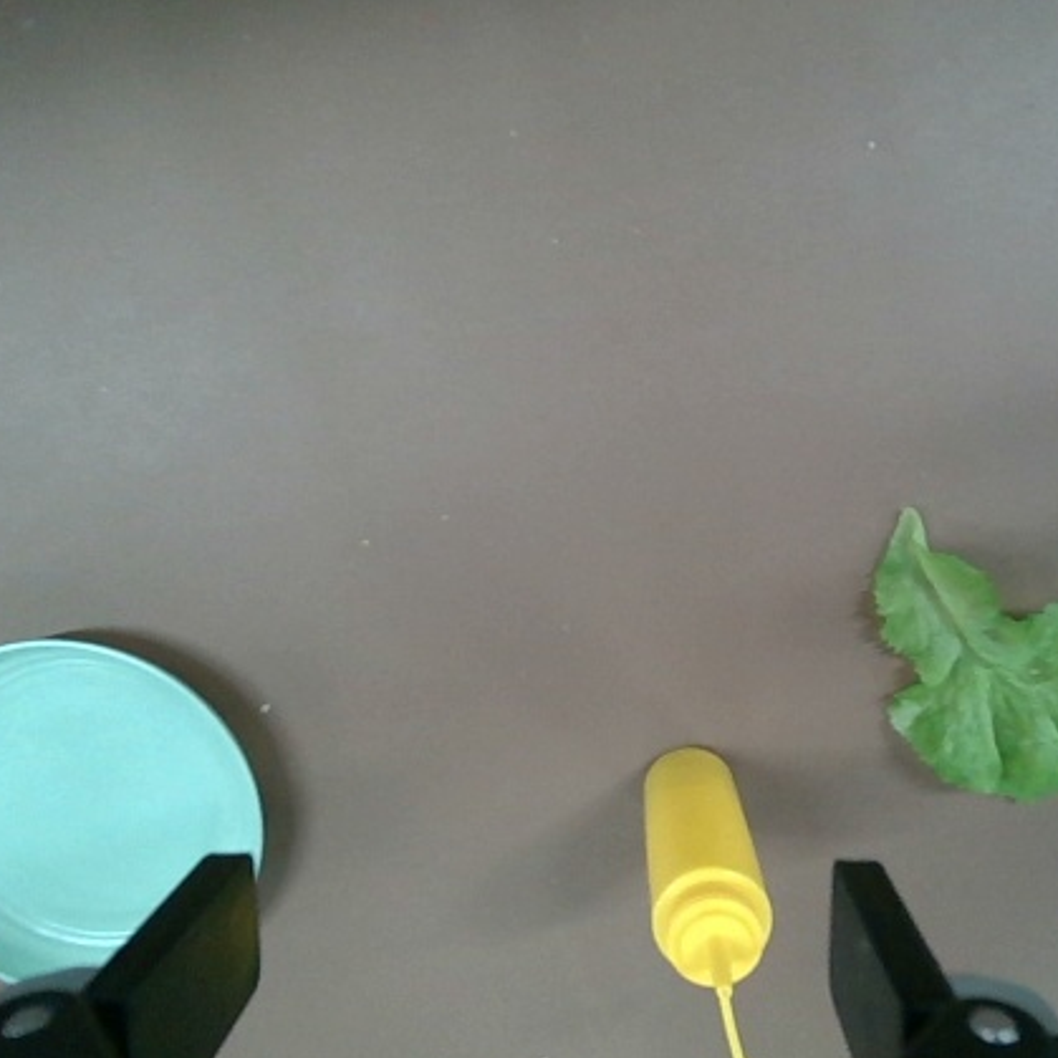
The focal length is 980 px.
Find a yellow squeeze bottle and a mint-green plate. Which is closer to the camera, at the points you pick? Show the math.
Yellow squeeze bottle: pixel (708, 900), depth ~ 38.0 cm
Mint-green plate: pixel (59, 776), depth ~ 51.4 cm
Compare the depths: 38.0 < 51.4
Closer: yellow squeeze bottle
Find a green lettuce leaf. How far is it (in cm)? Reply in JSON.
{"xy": [1011, 705], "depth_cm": 50.4}
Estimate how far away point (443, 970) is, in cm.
54.3
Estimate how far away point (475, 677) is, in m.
0.51
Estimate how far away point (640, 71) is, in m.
0.46
